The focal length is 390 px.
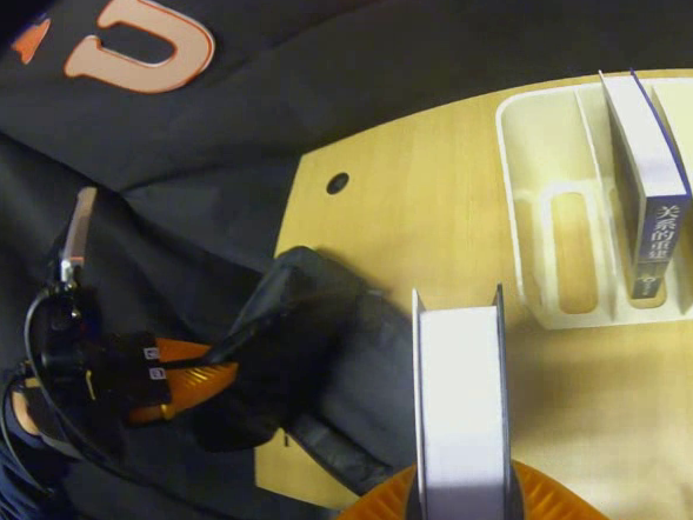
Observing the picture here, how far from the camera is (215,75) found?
1.854 ft

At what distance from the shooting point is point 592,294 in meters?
0.363

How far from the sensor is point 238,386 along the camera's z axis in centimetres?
39.8

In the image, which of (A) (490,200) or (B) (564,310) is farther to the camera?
(A) (490,200)

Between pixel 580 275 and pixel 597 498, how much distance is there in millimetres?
299

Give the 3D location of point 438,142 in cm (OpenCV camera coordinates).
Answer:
(14.9, -23.9, 63.2)

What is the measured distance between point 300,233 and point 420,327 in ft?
2.090

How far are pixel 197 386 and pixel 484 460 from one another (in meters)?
0.298

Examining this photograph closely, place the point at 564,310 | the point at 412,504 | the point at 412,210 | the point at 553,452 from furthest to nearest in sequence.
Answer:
the point at 412,210, the point at 564,310, the point at 553,452, the point at 412,504

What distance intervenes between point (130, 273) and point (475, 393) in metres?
0.957

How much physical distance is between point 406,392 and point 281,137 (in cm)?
63.2

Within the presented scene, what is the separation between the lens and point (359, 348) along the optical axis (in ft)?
1.657

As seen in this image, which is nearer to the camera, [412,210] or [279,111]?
[412,210]

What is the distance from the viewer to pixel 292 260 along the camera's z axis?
2.077ft

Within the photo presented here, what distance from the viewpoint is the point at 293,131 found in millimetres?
760

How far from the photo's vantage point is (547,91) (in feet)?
1.013

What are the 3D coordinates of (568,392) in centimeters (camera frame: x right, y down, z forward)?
(23.8, 16.2, 33.7)

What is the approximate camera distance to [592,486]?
10.67 inches

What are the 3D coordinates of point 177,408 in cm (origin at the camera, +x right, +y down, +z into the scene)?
(-17.1, 14.6, 31.0)

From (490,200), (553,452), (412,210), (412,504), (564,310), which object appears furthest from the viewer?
(412,210)

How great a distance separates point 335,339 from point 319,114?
1.599 feet

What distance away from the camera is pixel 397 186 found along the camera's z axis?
2.119ft

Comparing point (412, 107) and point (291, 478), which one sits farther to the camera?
point (412, 107)
